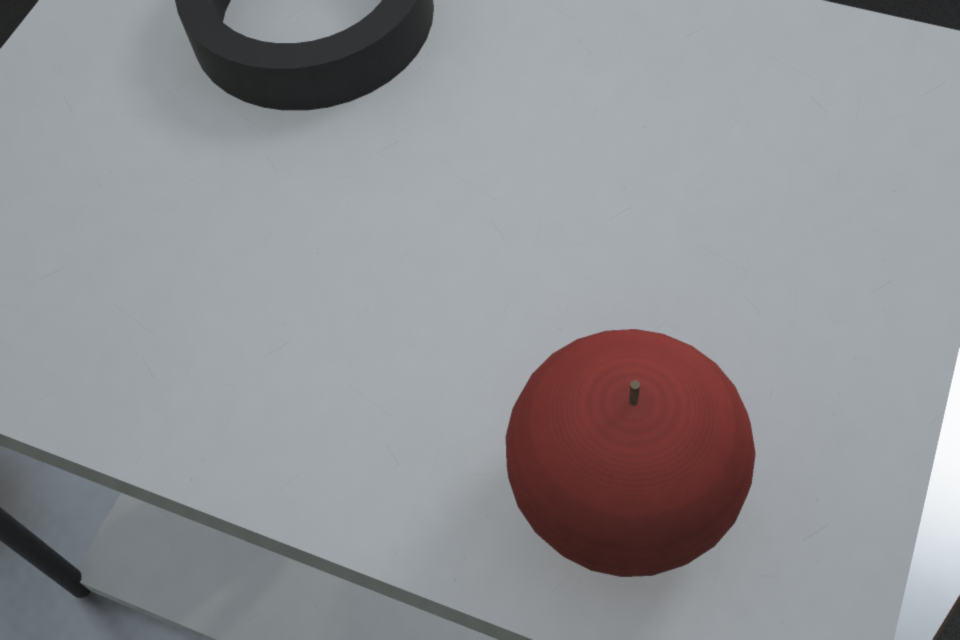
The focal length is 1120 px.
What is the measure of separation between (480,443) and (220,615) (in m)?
0.331

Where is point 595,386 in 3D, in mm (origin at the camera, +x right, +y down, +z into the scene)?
(31, 18, 302)

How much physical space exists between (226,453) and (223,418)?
1.3 centimetres

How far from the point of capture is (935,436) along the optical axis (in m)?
0.356

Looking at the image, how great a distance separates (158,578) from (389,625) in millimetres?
139

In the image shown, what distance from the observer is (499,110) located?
1.429 feet

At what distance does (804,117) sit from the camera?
0.423 m

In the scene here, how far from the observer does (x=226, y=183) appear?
0.427m

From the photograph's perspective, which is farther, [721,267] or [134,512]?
[134,512]

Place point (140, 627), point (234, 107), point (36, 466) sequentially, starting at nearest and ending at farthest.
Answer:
point (234, 107) → point (140, 627) → point (36, 466)

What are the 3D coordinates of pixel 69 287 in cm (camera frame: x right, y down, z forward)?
(-14.9, -1.2, 40.9)

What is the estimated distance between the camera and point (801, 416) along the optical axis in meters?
0.362

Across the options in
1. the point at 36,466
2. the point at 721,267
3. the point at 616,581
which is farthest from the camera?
the point at 36,466

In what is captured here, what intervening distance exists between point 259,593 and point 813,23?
0.422 m

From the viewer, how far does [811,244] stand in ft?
1.295

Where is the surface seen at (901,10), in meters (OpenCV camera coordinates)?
(0.746, -0.548, 1.987)

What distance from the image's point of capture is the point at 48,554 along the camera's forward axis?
610 mm

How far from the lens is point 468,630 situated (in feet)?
2.032

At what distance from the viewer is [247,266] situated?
0.408m

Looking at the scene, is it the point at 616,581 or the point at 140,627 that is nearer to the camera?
the point at 616,581

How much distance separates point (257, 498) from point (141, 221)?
0.125 metres

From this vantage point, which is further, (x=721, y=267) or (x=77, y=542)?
(x=77, y=542)

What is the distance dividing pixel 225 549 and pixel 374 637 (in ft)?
0.342
